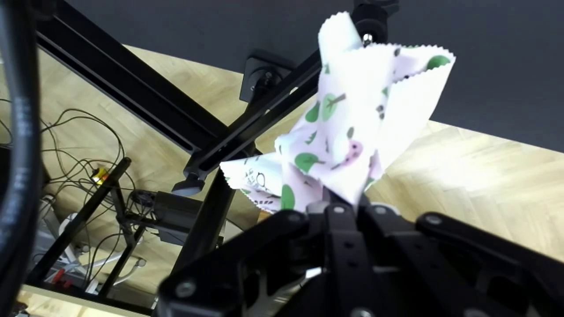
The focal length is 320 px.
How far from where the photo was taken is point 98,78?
31.3 centimetres

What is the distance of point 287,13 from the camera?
0.430m

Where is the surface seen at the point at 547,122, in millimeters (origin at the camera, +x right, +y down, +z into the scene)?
(382, -55, 469)

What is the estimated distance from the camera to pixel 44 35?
292mm

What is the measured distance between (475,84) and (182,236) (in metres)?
1.994

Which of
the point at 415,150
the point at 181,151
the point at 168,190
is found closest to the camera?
the point at 415,150

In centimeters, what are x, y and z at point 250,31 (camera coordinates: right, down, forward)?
(-4.7, -18.2, 45.5)

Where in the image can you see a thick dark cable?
(20, 132)

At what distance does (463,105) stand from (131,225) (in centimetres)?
205.9

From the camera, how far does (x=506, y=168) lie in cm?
147.4

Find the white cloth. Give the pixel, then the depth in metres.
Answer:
(348,115), 0.149 metres

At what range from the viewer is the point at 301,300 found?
0.279 feet

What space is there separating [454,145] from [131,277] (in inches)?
110.51

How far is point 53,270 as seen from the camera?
2.061m

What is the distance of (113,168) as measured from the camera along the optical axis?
6.381 feet

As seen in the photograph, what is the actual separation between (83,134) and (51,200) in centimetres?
75.9

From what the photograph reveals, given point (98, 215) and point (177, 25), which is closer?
point (177, 25)

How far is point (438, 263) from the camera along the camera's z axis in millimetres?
90

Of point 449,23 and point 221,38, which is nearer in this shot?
point 449,23
